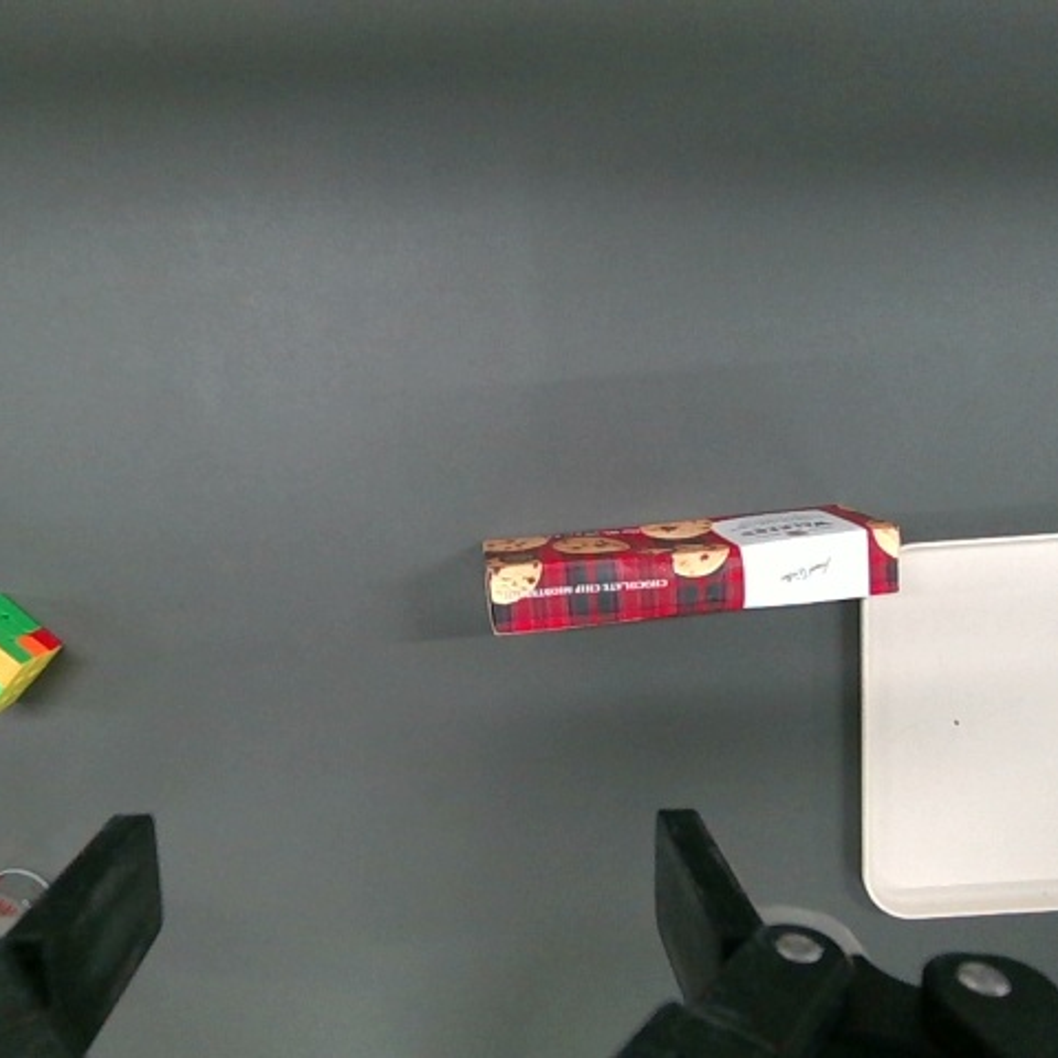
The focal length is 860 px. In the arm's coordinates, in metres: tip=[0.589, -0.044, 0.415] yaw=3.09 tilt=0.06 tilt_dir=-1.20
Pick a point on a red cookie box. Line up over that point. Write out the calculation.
Red cookie box: at (688, 567)
Where the gripper would land: (455, 548)
Gap right in the picture ≈ 0.133 m
Gap up in the picture ≈ -0.001 m
Picture right, in the arm's axes = (cos(yaw), sin(yaw)) = (cos(3.09), sin(3.09)) = (-0.999, 0.052)
Picture up, in the arm's axes = (-sin(yaw), cos(yaw)) = (-0.052, -0.999)
Move = gap right · picture right + gap up · picture up = 0.133 · (-0.999, 0.052) + (-0.001) · (-0.052, -0.999) = (-0.133, 0.008) m
New position = tip + move = (0.589, -0.044) + (-0.133, 0.008) = (0.456, -0.036) m
Length of the move = √((-0.133)² + 0.008²) = 0.133 m
Lined up before the move (within 0.02 m)? 0.133 ≥ 0.02, so no
